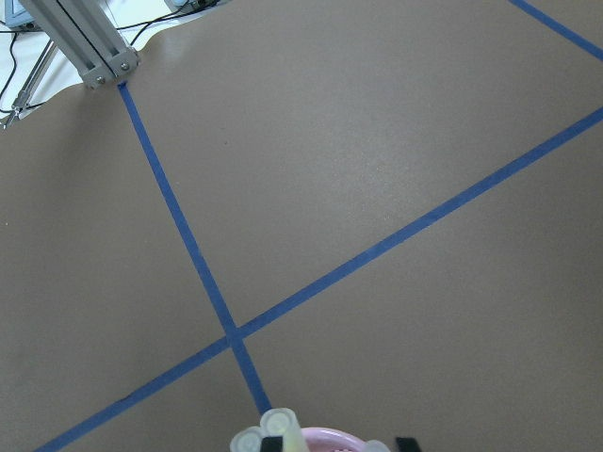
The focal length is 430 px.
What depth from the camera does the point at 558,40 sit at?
400mm

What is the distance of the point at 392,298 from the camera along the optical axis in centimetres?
32.5

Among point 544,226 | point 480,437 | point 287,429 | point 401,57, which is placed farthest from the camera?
point 401,57

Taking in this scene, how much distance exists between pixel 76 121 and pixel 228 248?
283 millimetres

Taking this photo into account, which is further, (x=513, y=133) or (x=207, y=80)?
(x=207, y=80)

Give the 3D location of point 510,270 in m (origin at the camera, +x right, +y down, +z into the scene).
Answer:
(0.150, 0.034, 0.313)

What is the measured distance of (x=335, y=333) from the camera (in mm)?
323

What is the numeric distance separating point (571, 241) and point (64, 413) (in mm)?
409

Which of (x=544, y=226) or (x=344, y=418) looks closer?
(x=344, y=418)

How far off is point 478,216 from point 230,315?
0.693ft

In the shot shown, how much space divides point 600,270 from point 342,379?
7.63 inches

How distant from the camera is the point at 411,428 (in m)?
0.282

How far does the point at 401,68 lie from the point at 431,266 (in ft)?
0.696

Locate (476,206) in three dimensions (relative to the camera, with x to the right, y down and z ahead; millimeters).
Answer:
(138, -14, 343)

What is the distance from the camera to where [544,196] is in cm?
33.3

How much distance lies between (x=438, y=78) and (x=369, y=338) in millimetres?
256

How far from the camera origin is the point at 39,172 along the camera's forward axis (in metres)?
0.489

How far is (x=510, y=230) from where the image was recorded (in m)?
0.328

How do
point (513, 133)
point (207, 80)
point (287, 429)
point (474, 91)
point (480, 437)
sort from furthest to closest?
point (207, 80) > point (474, 91) > point (513, 133) > point (480, 437) > point (287, 429)

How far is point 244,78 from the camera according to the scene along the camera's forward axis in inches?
18.87

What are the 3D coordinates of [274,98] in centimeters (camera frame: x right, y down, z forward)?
(-2.8, -13.2, 45.4)

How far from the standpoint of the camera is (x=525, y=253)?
317 millimetres

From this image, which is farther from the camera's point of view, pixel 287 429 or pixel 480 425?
pixel 480 425
